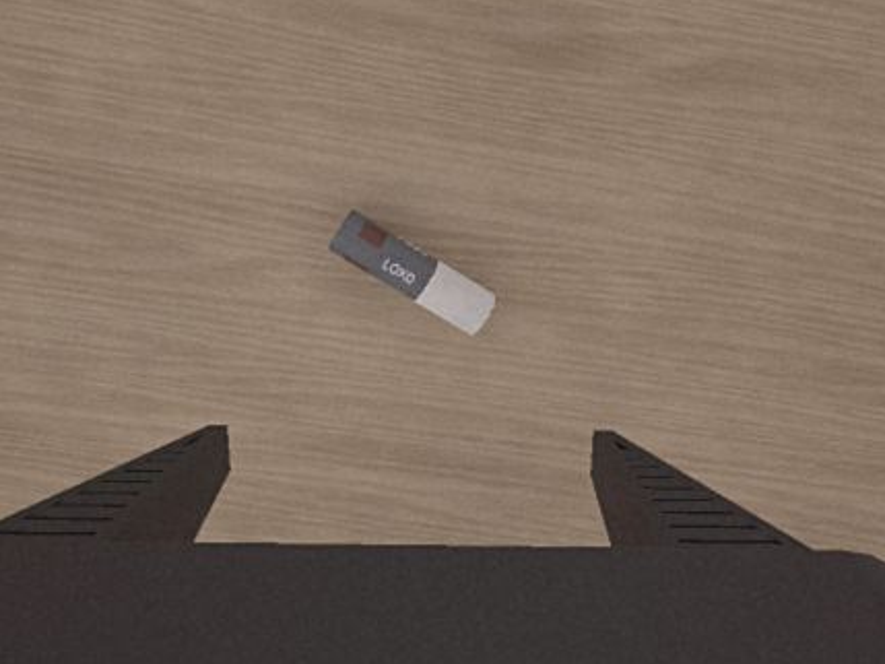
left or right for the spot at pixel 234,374 left
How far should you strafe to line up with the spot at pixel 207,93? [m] left 0.083 metres
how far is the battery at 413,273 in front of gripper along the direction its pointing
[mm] 106 millimetres
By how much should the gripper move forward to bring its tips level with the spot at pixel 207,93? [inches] 4.7 inches
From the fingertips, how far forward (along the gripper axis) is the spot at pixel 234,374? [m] 0.123 metres
